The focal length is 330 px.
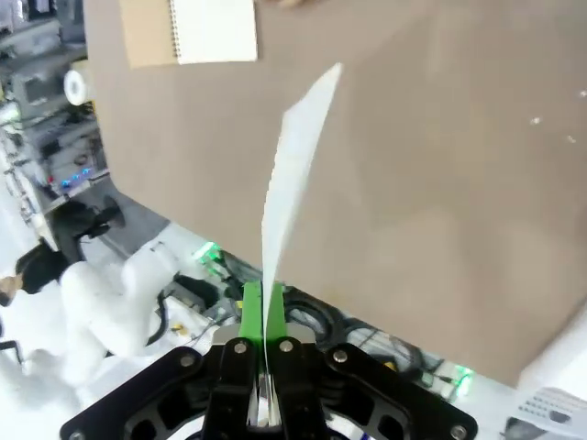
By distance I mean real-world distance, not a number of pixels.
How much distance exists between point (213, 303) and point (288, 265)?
0.561 meters

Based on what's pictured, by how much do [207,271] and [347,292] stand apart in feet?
1.527

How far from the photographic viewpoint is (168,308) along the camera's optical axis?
116.5 centimetres

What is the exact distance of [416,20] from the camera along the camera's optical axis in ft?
0.808

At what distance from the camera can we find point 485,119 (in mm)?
264

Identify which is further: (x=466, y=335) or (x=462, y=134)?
(x=466, y=335)

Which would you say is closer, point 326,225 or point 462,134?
point 462,134

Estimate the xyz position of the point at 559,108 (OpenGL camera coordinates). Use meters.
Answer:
(0.235, 0.106, -0.215)

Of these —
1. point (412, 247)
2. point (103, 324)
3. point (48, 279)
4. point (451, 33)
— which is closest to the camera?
point (451, 33)

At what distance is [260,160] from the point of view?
0.445m

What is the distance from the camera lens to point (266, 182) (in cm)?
46.1

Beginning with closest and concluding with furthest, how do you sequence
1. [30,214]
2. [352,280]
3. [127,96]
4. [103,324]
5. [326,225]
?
[326,225] < [352,280] < [127,96] < [103,324] < [30,214]

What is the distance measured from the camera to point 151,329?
2.275 ft

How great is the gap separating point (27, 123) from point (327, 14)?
6.861 feet

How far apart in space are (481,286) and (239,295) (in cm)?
59.2

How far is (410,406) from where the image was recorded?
0.080 meters

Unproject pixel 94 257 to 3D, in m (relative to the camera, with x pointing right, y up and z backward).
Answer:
(-1.982, -0.295, -2.905)

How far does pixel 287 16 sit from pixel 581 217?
1.225 ft

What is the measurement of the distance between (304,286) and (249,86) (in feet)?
1.048

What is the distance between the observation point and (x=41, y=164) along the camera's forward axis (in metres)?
2.068

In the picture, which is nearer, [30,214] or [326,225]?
[326,225]

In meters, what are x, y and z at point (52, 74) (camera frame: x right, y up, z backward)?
(-1.566, 0.991, -1.589)

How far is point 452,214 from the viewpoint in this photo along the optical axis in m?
0.336
